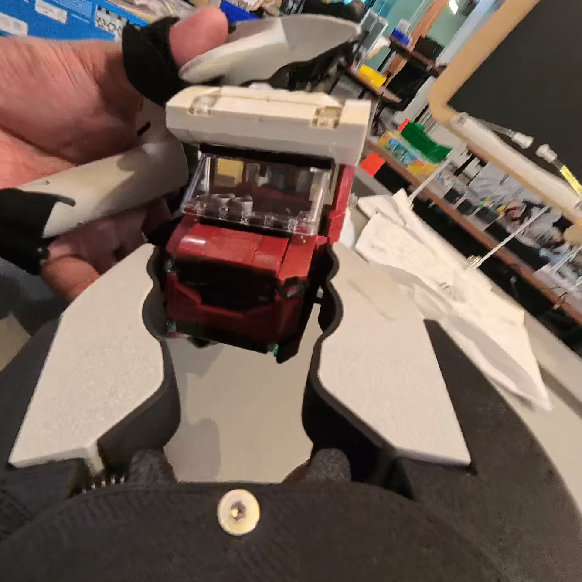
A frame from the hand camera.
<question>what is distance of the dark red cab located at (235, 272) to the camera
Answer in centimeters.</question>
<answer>10.8 centimeters, roughly.</answer>
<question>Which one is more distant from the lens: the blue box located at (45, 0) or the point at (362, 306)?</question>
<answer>Looks like the blue box located at (45, 0).</answer>
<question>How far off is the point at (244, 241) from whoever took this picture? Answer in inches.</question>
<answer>4.4 inches, roughly.</answer>
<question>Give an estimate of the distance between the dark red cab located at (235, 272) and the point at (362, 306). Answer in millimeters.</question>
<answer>Looks like 39 millimeters.</answer>
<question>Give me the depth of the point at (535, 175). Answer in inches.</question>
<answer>The point at (535, 175) sits about 20.4 inches away.</answer>
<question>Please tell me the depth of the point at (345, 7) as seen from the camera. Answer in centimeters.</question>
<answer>About 424.9 centimeters.</answer>
